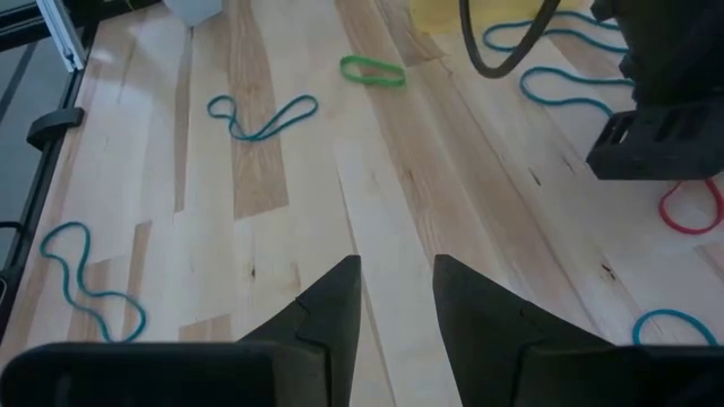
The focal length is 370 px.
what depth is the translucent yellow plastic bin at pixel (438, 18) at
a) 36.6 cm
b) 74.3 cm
a
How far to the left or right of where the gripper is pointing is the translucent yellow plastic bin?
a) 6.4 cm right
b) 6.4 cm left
a
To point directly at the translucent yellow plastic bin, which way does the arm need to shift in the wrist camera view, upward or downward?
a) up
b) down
a
